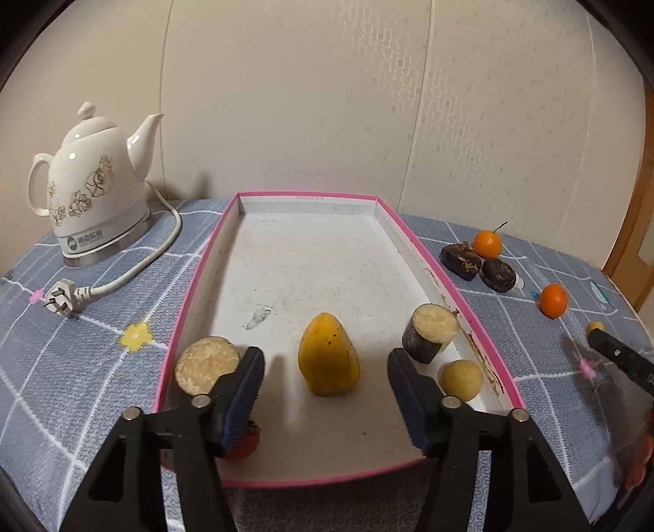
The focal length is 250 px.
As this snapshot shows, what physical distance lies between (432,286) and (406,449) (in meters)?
0.14

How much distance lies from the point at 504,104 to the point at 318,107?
293 millimetres

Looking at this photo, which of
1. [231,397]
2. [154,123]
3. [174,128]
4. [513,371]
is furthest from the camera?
[174,128]

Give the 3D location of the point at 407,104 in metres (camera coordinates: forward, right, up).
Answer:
(0.267, 0.113, 0.247)

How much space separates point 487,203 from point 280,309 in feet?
1.25

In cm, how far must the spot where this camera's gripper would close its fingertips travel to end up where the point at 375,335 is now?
5.2

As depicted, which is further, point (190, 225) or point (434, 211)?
point (434, 211)

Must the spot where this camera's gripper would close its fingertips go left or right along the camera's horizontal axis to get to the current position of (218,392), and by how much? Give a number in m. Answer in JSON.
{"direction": "left", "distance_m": 0.037}

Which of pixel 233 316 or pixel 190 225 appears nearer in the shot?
pixel 233 316

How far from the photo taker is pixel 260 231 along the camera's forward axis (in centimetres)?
26.9

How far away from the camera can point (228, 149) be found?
1.021 feet

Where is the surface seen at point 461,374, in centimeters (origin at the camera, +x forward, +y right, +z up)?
(12.1, 7.7, -5.1)

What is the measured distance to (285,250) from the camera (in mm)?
242

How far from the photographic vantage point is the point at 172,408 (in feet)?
0.31

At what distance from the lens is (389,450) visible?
10.6cm

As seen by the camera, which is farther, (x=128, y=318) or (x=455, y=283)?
(x=455, y=283)

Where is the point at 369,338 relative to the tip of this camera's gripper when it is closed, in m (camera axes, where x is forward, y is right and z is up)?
(0.035, 0.030, -0.002)

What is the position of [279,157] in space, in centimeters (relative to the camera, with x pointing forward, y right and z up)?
(32.3, -6.6, 18.1)

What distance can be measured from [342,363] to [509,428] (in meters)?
0.09

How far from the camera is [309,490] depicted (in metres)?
0.09

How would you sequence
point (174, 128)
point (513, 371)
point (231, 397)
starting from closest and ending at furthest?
point (231, 397)
point (513, 371)
point (174, 128)

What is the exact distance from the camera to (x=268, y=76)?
0.24 meters

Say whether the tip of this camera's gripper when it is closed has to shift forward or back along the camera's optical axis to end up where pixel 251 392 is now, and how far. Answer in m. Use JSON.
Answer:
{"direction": "back", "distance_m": 0.042}

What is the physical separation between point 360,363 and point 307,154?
292 mm

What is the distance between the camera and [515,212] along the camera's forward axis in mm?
348

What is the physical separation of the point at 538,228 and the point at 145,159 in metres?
0.66

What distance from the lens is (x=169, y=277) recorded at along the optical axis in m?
0.19
